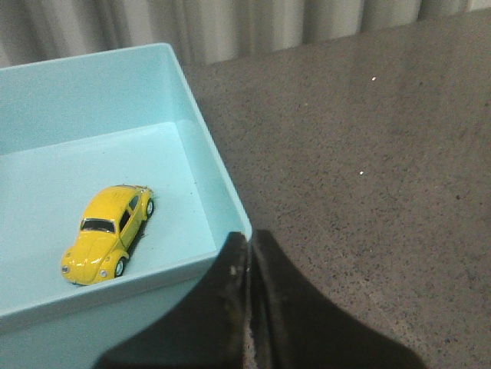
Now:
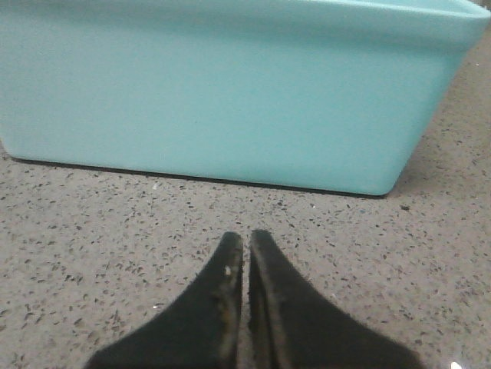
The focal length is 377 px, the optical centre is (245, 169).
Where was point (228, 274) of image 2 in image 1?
on the gripper
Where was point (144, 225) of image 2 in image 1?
out of view
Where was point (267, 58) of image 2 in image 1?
[94, 314]
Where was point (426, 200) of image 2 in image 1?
hidden
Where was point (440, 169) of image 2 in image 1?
hidden
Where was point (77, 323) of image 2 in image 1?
out of view
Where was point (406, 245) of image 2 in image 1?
out of view
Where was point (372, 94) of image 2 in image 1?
hidden
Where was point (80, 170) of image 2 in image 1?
out of view
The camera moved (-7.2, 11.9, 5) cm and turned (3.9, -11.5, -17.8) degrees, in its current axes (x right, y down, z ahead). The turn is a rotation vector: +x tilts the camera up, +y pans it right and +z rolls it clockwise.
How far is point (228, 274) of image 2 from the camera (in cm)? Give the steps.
Match in image 1: it moves with the camera, so can't triangulate
Estimated depth ≈ 8.4 cm
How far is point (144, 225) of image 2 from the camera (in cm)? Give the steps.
Match in image 1: out of view, so can't triangulate
Estimated depth ≈ 18.9 cm
